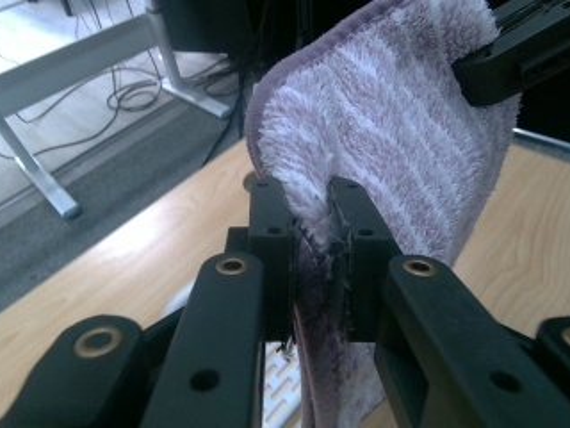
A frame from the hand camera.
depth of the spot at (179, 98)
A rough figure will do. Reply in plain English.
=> Estimated at 1.9 m.
